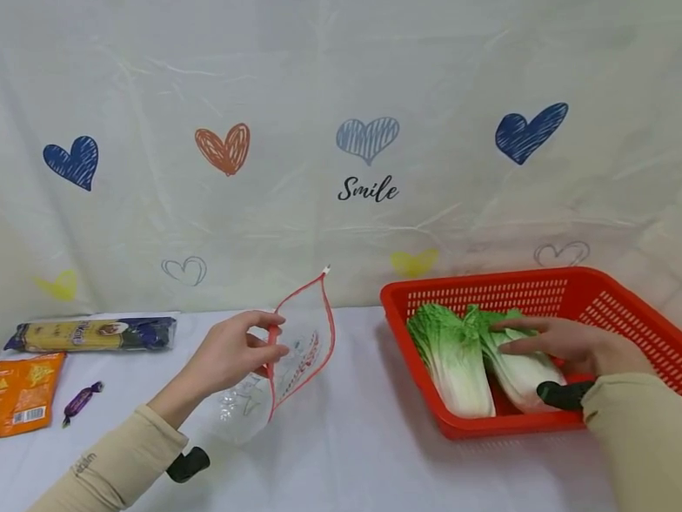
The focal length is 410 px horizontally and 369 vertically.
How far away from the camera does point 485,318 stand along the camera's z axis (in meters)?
0.673

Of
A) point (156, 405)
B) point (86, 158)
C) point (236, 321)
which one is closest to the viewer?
point (156, 405)

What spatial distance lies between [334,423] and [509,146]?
18.78 inches

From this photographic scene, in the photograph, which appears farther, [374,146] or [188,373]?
[374,146]

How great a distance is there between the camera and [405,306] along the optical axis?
2.095 feet

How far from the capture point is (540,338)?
0.557 meters

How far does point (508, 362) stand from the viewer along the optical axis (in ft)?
1.900

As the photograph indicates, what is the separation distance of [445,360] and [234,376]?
0.975 ft

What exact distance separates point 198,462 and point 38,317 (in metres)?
0.482

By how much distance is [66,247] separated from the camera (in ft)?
1.961

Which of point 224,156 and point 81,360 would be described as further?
point 81,360

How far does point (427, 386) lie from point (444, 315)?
0.143 m

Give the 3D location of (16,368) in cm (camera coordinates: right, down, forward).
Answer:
(-51.5, 20.0, 57.0)

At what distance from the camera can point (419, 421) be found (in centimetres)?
57.4

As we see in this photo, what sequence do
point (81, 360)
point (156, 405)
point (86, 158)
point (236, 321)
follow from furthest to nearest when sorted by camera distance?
point (81, 360) → point (86, 158) → point (236, 321) → point (156, 405)

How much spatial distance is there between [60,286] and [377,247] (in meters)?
0.544

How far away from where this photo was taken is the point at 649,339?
621 millimetres

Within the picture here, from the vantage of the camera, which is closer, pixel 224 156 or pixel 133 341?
pixel 224 156

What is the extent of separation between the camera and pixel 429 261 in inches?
28.34

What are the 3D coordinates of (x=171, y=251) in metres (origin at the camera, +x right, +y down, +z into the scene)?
(-0.284, -0.008, 0.654)

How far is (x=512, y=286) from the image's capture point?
65.1cm

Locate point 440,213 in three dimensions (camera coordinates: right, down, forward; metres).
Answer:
(0.146, -0.070, 0.659)

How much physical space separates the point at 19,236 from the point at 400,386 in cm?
62.9
